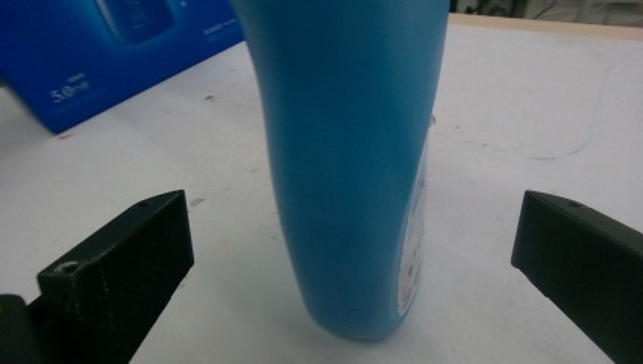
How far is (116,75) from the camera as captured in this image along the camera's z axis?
1.072 feet

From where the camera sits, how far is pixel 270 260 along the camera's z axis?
0.569 ft

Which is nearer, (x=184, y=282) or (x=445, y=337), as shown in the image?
(x=445, y=337)

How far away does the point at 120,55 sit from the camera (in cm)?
32.3

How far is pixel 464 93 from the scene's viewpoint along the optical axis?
10.42 inches

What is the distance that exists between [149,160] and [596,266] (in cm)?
27.1

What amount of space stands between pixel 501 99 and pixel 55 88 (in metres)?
0.379

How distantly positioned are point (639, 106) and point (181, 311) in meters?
0.313

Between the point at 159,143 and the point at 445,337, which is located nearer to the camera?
the point at 445,337

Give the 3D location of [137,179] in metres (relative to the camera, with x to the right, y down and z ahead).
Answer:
(-0.135, -0.001, 0.241)

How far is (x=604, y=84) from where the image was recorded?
24.8 cm

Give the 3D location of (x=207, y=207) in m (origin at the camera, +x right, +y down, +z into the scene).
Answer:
(-0.072, 0.016, 0.210)

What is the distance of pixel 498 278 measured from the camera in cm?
14.9

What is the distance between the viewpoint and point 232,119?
0.936 ft

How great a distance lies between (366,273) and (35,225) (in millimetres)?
236

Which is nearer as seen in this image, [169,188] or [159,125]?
[169,188]

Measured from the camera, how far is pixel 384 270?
106mm
